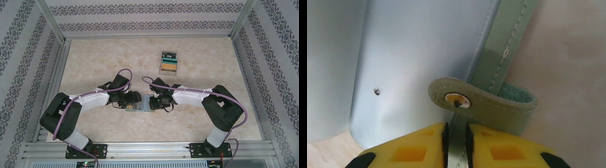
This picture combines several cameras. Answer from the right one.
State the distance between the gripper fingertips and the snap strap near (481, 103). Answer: 0.026 meters
